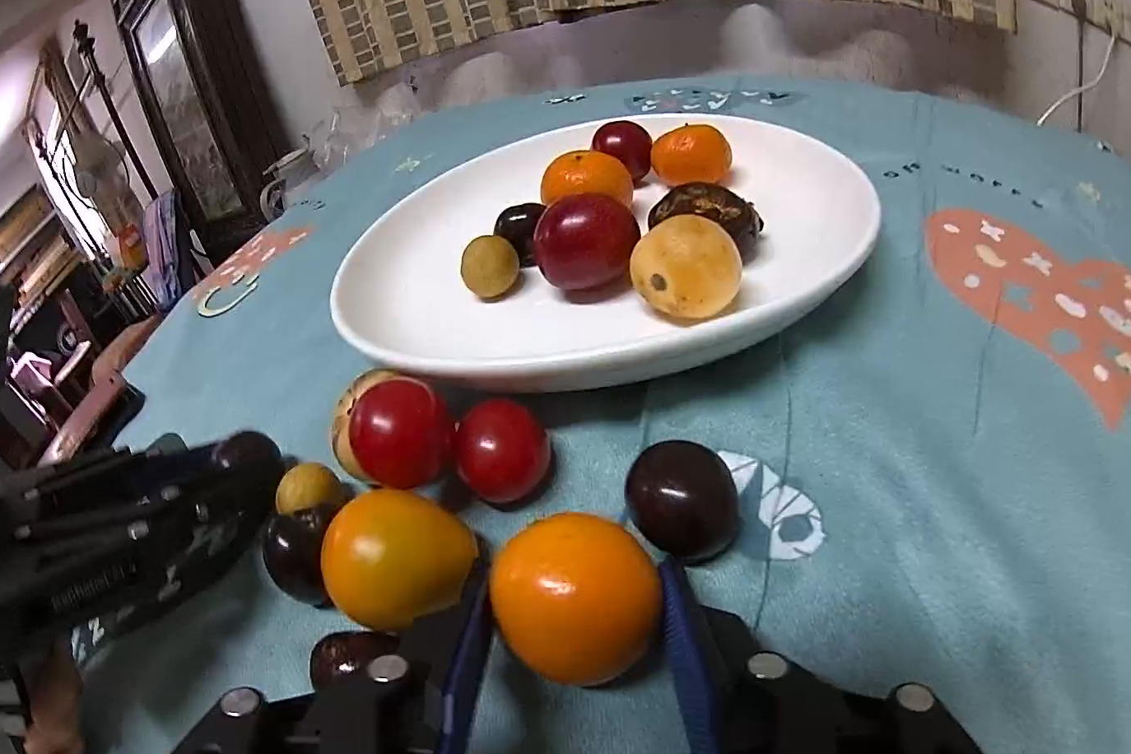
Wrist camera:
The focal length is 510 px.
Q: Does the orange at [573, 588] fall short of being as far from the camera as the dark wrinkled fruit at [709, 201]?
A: yes
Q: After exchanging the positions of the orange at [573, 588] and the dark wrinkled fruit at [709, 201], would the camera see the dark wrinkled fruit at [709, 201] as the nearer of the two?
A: yes
